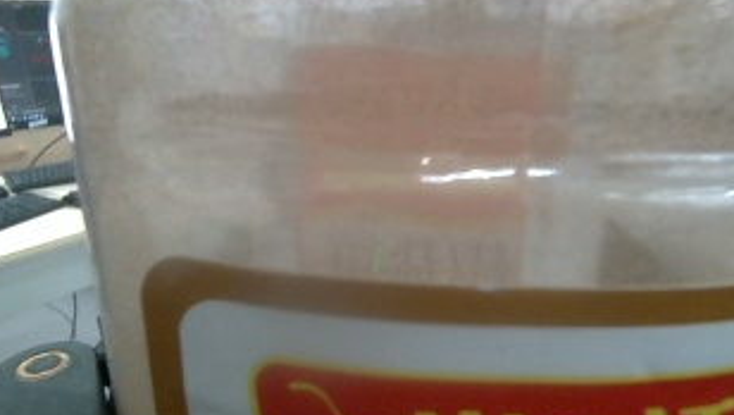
How far does the camera sit from the spot at pixel (48,316) in m? Leave out the unit. -> 1.68
Estimate the camera's range to the spot at pixel (17,149). I need it in m. Leave out the unit. -> 1.69
If I'm looking through this camera, how far away is the spot at pixel (58,296) in m? Leave out the unit. -> 1.53
What is the distance between the camera and the spot at pixel (20,311) in m? Leave out the unit. -> 1.46
Between the spot at pixel (8,268) and the spot at pixel (5,232), which is at greater depth? -> spot at pixel (8,268)
Measure how far the spot at pixel (58,296) and the spot at pixel (34,208) are from each other. I need it in m. Leave out the unit. -> 0.45
So how far away from us is the spot at pixel (34,208) in this picture in m? Leave out the unit. -> 1.20
